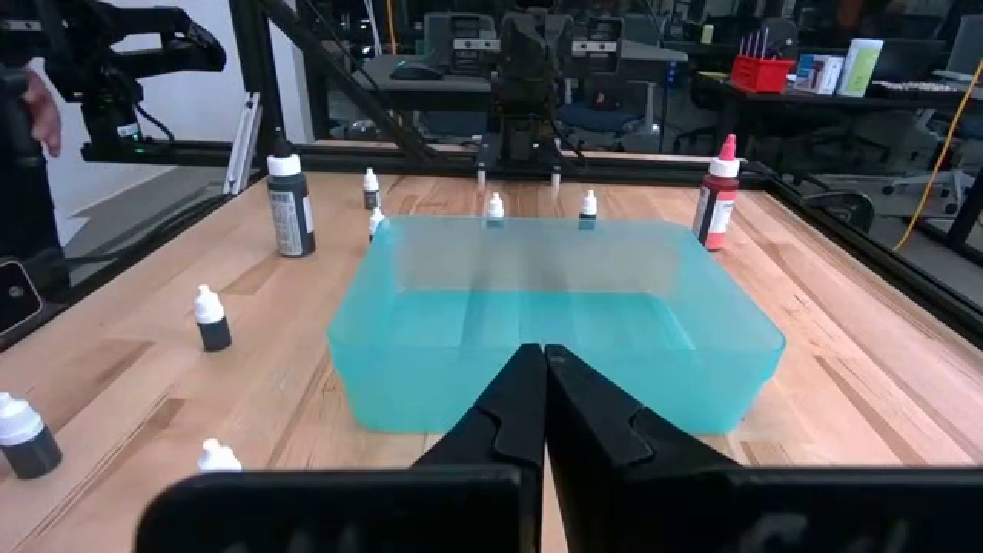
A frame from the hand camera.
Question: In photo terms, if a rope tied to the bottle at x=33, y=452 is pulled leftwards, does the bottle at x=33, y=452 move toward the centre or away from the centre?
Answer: Away from the centre.

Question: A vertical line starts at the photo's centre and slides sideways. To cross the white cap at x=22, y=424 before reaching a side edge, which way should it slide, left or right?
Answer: Left.

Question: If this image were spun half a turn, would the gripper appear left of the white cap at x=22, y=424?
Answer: Yes.

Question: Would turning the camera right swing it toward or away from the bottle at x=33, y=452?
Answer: Away from.

